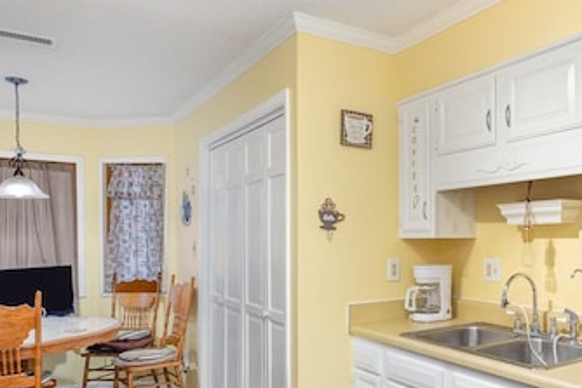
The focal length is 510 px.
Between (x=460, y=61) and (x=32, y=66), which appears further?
(x=32, y=66)

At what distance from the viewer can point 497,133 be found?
212 centimetres

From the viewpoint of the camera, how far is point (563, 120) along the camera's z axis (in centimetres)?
181

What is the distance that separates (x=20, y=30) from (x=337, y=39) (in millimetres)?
1723

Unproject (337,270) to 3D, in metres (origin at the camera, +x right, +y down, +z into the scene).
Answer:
(0.25, 0.41, 2.68)

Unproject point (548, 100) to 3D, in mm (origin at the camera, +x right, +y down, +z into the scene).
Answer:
(1007, -374, 1886)

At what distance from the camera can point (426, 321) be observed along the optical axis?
101 inches

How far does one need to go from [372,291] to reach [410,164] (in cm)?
73

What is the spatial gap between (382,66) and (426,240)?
1.04 m

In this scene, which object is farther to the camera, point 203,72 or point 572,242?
point 203,72

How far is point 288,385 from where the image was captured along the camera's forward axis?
262 cm

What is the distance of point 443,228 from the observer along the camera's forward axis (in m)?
2.53

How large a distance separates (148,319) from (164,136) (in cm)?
171

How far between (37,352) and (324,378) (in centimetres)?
189

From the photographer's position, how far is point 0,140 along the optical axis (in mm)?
5080

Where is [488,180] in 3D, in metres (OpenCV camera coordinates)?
(0.88, -0.07, 2.16)

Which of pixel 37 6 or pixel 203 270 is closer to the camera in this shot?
pixel 37 6

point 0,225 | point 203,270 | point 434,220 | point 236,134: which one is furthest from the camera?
point 0,225

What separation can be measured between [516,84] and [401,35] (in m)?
1.03

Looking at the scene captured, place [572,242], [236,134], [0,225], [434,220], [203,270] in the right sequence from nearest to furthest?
[572,242]
[434,220]
[236,134]
[203,270]
[0,225]

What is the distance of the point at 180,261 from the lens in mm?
4989

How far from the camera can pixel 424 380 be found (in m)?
2.06

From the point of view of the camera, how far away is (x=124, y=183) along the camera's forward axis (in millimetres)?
5228
